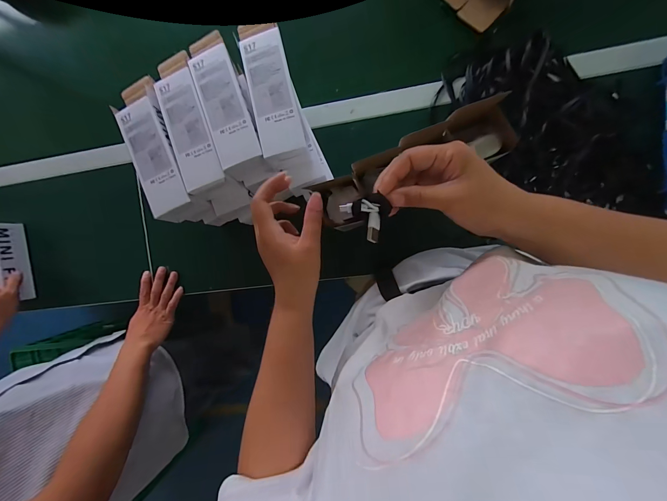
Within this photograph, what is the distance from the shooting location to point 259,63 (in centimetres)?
42.0

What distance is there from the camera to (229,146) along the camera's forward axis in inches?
16.92

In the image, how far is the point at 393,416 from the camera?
17.5cm

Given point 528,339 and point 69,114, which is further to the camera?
point 69,114

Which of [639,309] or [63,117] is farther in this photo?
[63,117]

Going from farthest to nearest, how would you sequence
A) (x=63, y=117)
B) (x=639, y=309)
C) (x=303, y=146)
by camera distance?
(x=63, y=117)
(x=303, y=146)
(x=639, y=309)

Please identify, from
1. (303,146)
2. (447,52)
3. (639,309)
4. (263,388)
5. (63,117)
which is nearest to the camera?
(639,309)

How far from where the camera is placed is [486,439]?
6.07 inches

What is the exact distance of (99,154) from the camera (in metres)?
1.153

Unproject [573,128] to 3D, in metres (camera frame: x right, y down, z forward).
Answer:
(0.387, -0.197, 0.489)

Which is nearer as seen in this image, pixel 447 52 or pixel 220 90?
pixel 220 90

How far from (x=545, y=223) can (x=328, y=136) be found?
0.408m

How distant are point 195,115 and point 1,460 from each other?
0.539m

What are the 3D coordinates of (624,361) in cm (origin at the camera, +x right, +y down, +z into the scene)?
(13.8, 5.3, 14.4)

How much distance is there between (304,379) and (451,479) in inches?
8.91

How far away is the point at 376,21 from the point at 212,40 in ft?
0.920

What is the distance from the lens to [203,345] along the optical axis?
77.8 cm

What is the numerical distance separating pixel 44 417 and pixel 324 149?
2.057 ft

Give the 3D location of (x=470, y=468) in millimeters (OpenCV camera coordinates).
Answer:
(68, 108, 150)

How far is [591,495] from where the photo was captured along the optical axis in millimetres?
130

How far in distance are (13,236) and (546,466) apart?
3.245ft

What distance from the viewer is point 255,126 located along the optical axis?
42.6 cm

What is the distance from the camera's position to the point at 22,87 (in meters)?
0.909
